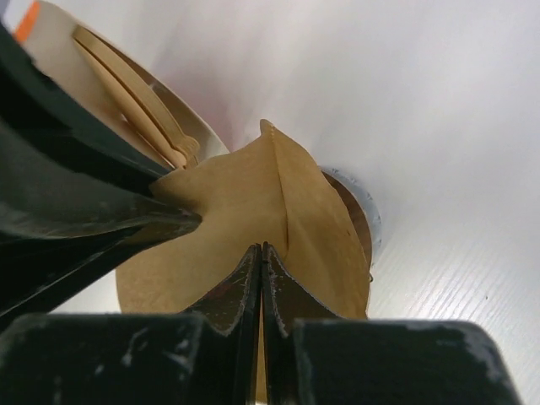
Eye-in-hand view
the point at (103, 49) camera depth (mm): 252
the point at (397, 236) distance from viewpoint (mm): 274
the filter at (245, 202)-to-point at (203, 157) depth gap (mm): 172
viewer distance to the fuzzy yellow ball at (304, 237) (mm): Not in this picture
